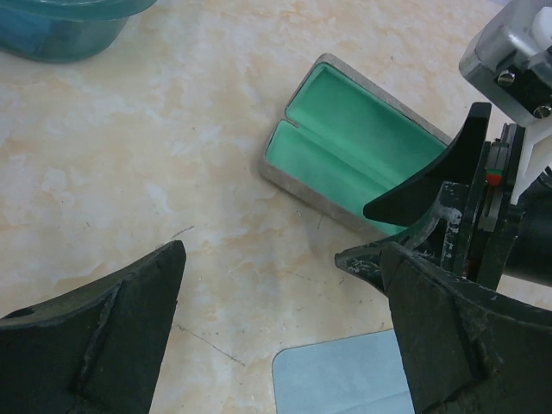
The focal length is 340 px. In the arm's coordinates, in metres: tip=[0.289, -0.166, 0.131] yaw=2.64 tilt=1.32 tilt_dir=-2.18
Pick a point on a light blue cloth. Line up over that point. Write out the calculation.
Light blue cloth: at (351, 375)
Going straight down, the gripper lands at: (221, 293)
Offset right in the picture ≈ 0.110 m
Offset up in the picture ≈ -0.056 m
Picture right, in the arm's axes = (cos(yaw), sin(yaw)) = (cos(2.64), sin(2.64)) = (-0.877, 0.481)
Picture up, in the arm's axes = (-sin(yaw), cos(yaw)) = (-0.481, -0.877)
Move = offset right × picture right + offset up × picture up = 0.110 × (-0.877, 0.481) + (-0.056) × (-0.481, -0.877) = (-0.070, 0.102) m
Target = tip + move = (0.289, -0.166) + (-0.070, 0.102) = (0.219, -0.064) m
Length of the move = √((-0.070)² + 0.102²) = 0.124 m
Lined up already (within 0.02 m)? 0.124 ≥ 0.02, so no
